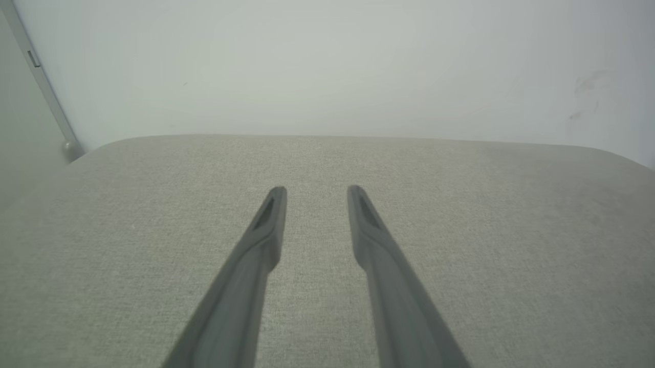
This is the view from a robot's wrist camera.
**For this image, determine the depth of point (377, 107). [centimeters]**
65.2

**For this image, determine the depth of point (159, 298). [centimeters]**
19.1

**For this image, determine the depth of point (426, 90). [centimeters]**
63.4

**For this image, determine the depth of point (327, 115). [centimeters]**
66.0

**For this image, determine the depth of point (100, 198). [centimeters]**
29.1

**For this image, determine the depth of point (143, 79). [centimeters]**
60.5

